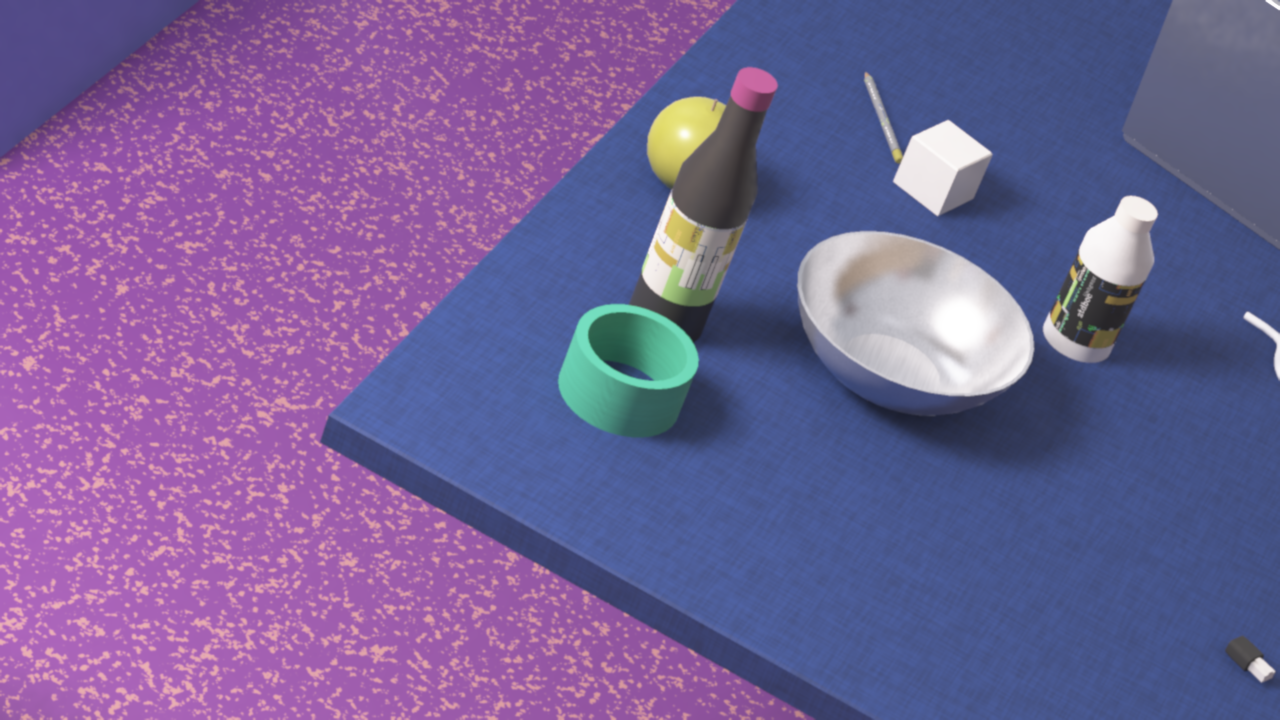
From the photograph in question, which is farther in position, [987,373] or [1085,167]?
[1085,167]

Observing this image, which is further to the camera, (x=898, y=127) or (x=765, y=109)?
(x=898, y=127)

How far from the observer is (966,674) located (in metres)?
2.641

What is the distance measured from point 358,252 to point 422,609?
519mm

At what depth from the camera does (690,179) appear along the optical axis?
2.750 metres

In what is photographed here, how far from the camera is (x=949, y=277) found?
2.925m

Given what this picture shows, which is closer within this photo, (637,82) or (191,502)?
(191,502)

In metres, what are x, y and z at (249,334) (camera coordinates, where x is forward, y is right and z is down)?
(3.700, -0.386, -0.025)

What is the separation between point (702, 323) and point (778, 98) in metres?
0.361

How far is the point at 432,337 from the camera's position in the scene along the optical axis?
2.753 meters

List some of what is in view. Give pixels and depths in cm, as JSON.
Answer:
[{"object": "pen", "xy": [883, 118], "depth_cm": 314.2}, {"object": "cube", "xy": [942, 167], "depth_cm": 304.5}]

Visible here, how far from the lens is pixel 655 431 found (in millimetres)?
2739

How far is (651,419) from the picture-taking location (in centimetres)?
272.7

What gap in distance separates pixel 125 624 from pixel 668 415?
79.8cm

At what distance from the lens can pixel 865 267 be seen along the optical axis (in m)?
2.917

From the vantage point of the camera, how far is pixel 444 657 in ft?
11.255

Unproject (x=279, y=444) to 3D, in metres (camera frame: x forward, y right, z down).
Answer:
(3.588, -0.345, 0.081)

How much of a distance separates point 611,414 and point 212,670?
747mm
